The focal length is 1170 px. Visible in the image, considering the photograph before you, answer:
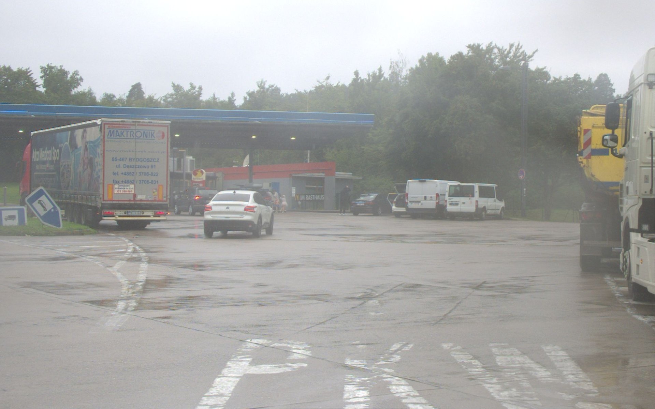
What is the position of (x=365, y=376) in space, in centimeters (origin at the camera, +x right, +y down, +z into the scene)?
(31, 137, 914)

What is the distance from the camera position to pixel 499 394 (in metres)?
8.68

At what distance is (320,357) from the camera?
34.4 feet

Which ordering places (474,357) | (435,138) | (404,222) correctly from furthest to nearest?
1. (435,138)
2. (404,222)
3. (474,357)

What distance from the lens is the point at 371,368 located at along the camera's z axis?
32.0ft

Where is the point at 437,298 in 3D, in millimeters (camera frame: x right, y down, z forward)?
(1548, 1343, 16189)

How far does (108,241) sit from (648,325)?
31719 mm

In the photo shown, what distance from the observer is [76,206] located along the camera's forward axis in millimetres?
38139

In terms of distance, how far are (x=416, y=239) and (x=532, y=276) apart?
13908 mm

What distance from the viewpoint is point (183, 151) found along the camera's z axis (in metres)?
42.8

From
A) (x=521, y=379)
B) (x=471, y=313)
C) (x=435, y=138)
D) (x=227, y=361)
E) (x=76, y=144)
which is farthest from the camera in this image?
(x=435, y=138)

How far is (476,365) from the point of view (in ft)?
33.4

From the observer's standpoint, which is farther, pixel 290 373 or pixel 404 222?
pixel 404 222

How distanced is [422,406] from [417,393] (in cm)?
45

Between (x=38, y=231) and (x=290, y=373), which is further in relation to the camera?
(x=38, y=231)

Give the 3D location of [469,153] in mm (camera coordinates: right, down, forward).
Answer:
(8822, -2841, 71514)

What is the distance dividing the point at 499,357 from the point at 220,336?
275cm

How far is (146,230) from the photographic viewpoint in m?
42.3

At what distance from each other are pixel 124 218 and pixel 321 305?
28.0m

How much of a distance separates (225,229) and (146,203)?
7.01 metres

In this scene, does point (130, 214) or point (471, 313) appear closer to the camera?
point (471, 313)

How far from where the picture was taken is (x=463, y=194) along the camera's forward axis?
205 ft

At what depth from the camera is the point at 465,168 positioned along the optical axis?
74883 millimetres
